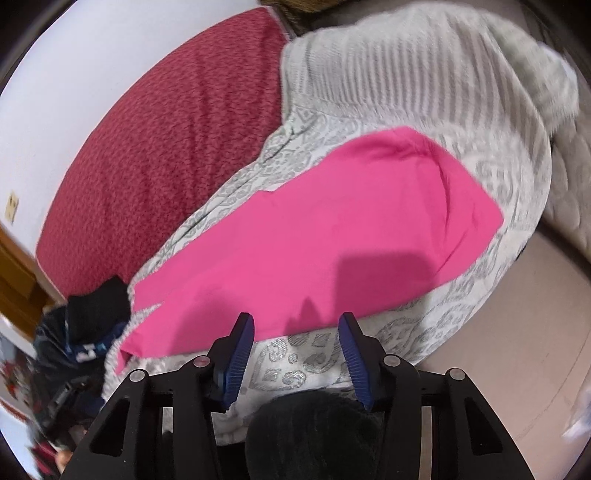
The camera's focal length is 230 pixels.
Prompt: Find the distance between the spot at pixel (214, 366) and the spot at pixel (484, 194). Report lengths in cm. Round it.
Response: Approximately 25 cm

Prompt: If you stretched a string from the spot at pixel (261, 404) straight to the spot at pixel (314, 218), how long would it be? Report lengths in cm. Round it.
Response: Approximately 23 cm

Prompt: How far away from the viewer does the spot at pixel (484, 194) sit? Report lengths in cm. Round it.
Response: Approximately 16 cm

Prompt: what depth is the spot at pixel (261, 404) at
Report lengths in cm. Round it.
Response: Approximately 21 cm

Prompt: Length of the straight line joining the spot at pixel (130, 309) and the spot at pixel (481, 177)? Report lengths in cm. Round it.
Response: Approximately 86 cm

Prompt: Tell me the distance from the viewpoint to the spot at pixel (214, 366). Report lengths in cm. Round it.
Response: Approximately 8 cm

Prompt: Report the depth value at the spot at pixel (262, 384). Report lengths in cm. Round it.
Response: Approximately 21 cm

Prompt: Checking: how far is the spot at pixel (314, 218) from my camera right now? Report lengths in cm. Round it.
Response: Approximately 28 cm

